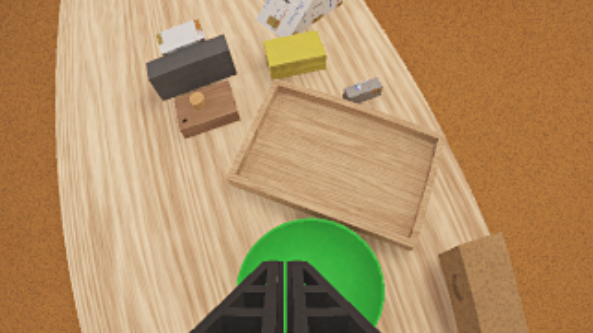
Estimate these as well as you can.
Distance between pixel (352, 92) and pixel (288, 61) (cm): 10
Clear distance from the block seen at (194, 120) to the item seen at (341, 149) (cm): 3
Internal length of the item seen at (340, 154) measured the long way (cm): 23
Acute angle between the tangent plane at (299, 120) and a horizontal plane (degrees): 0
